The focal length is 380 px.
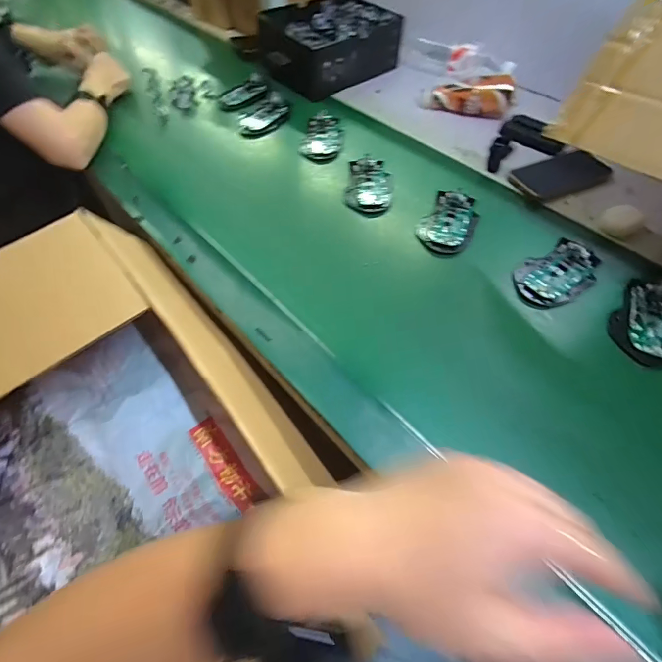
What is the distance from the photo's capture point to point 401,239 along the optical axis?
1.751ft

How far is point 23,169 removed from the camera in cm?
57.5

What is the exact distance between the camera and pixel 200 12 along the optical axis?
0.920 m

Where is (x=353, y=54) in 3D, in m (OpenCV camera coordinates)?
(0.042, -0.521, 0.712)

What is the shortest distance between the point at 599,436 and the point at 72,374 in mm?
635

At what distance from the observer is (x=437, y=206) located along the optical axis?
1.781 ft

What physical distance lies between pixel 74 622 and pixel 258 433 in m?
0.195

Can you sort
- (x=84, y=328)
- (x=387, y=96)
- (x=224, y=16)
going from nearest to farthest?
(x=84, y=328), (x=387, y=96), (x=224, y=16)

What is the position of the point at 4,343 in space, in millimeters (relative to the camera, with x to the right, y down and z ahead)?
(-346, 13, 400)

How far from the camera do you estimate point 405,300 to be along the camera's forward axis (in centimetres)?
52.9

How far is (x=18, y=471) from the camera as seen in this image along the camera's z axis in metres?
0.420

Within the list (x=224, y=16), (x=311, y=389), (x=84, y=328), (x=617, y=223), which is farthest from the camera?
(x=224, y=16)

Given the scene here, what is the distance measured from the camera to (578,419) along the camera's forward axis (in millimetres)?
423

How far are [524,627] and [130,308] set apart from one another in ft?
1.496

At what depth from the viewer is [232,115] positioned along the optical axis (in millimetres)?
715

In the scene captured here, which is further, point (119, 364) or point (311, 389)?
point (119, 364)

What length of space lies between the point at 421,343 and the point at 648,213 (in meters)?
0.360

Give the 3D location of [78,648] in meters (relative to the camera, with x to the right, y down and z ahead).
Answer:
(-0.118, 0.148, 0.176)

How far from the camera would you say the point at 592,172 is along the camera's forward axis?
0.587m

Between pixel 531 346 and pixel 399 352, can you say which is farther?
pixel 399 352

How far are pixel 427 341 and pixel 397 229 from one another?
0.164 meters

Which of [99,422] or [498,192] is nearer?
[99,422]

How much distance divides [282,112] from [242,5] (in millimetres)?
386
